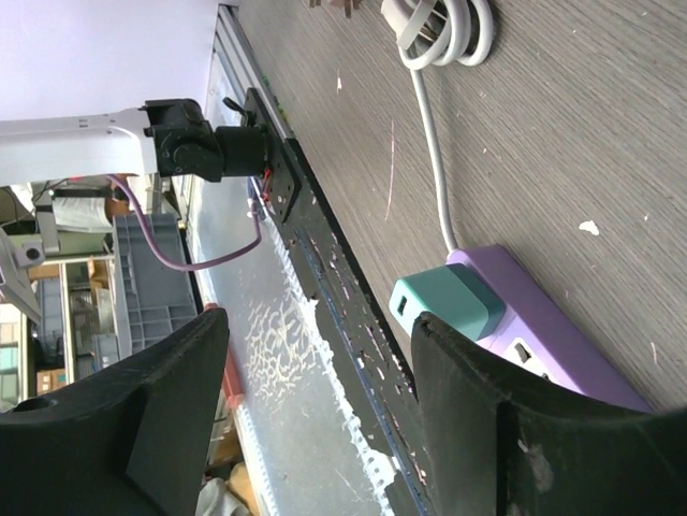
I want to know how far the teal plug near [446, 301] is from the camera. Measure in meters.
0.238 m
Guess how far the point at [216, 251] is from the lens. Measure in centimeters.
90.2 cm
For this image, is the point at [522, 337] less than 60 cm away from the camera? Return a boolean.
true
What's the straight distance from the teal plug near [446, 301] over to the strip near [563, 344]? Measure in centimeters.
6.1 cm
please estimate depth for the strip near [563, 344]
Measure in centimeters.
23.4 cm
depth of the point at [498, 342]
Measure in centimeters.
25.3 cm
